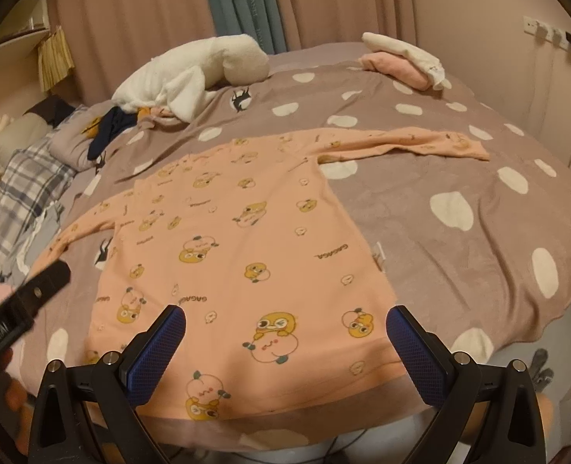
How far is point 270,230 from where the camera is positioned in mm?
277

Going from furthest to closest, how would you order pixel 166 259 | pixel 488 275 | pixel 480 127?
pixel 480 127
pixel 166 259
pixel 488 275

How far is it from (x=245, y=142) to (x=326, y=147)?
17.5 cm

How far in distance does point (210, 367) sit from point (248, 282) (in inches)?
3.60

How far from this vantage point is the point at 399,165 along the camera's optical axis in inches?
12.92

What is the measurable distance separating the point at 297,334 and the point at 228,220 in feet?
0.567

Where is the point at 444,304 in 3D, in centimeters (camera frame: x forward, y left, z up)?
(18.0, -14.8, -6.7)

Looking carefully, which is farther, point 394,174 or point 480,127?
point 480,127

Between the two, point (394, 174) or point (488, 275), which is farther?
point (394, 174)

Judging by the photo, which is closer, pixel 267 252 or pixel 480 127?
pixel 267 252

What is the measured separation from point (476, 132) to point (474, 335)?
0.466 m

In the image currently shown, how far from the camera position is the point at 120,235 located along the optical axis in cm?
32.8

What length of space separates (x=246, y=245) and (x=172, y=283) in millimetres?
96

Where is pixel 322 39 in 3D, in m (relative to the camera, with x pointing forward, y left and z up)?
(1.085, -0.217, 1.163)

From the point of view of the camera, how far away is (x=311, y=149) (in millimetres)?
380

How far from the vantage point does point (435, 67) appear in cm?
48.7

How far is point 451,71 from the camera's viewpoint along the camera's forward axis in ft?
2.982

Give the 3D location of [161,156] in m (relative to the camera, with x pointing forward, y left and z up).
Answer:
(0.517, 0.307, 0.189)

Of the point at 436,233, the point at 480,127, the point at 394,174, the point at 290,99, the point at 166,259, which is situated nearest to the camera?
the point at 436,233

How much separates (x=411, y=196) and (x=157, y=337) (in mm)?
307

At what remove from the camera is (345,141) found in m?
0.370

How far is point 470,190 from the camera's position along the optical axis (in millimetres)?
267

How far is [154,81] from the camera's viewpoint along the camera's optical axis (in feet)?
1.888
